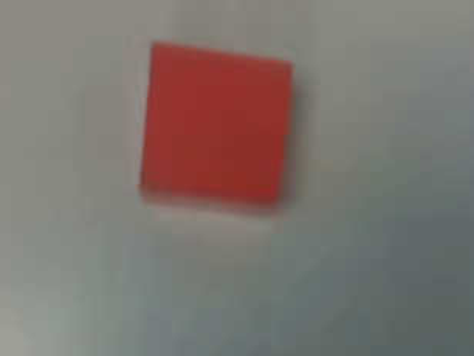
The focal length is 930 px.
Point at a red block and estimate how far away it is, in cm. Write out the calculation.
Location: (217, 106)
Opposite edges: (209, 198), (223, 54)
Size in the image = √((223 - 209)² + (198 - 54)²) = 145 px
Physical size ≈ 4.1 cm
Depth = focal length · physical size / size in the image = 930 · 4.1 / 145 = 26.3 cm
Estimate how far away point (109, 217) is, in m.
0.302
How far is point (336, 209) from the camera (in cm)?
31.0
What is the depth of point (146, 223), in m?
0.303
